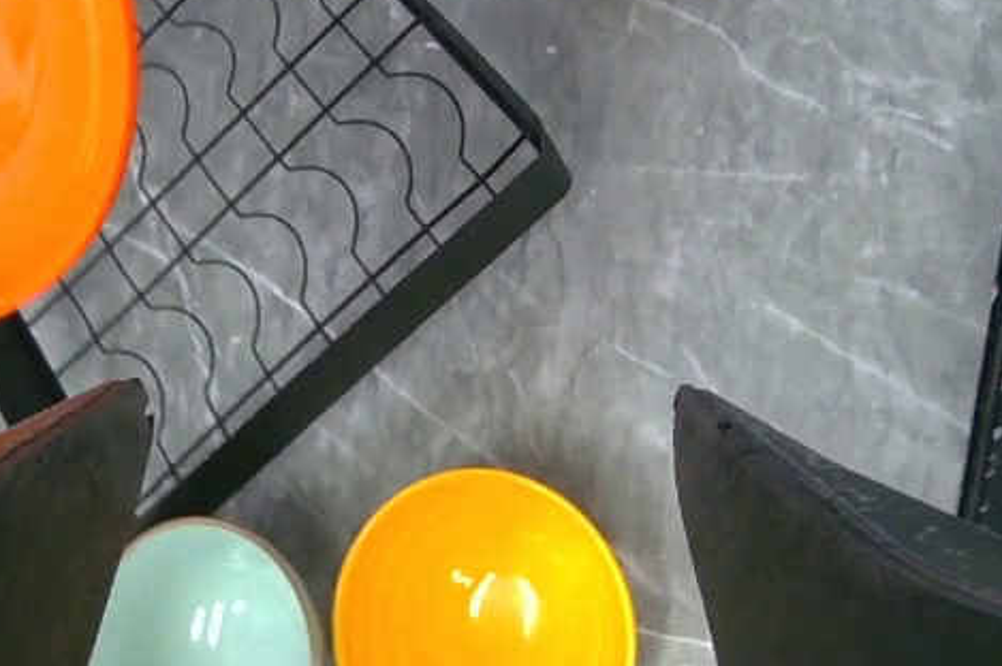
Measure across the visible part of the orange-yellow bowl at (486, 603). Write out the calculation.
True span ≈ 12.5 cm
Opposite edges: (334, 635), (635, 635)
Span in the image = 635 − 334 = 301 px
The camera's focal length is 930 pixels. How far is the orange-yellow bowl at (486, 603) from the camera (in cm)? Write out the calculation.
Distance from the camera = focal length × true span ÷ span in the image = 930 × 12.5 ÷ 301 = 38.6 cm
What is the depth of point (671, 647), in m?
0.388
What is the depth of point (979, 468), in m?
0.362
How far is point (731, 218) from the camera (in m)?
0.418
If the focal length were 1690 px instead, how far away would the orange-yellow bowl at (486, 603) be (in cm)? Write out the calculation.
Distance from the camera = focal length × true span ÷ span in the image = 1690 × 12.5 ÷ 301 = 70.2 cm
